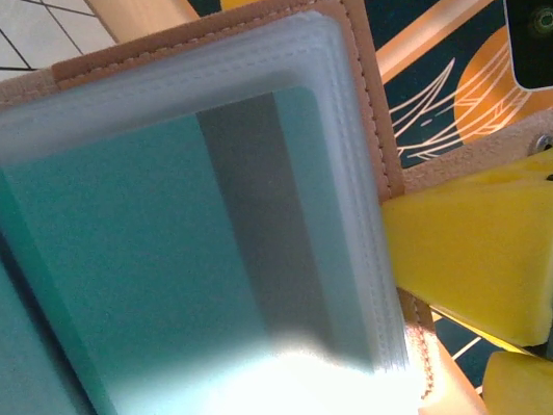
1. What is the distance between the camera and the spot at column 483, row 165?
about 9.8 cm
2. What is the distance between the camera and the teal card at column 137, row 262?
about 7.2 cm
3. What is the distance between the camera and the spot at column 181, row 359?
about 7.9 cm
4. What is the distance between the camera and the spot at column 347, row 320?
about 8.5 cm
5. What is the distance between the camera and the spot at column 79, row 112?
about 6.7 cm
6. What is the distance between the camera and the spot at column 382, row 317?
about 8.7 cm
7. Compute the depth of the spot at column 271, row 37 in camera coordinates.
about 7.1 cm
8. Camera distance of the spot at column 147, row 348?
about 7.7 cm
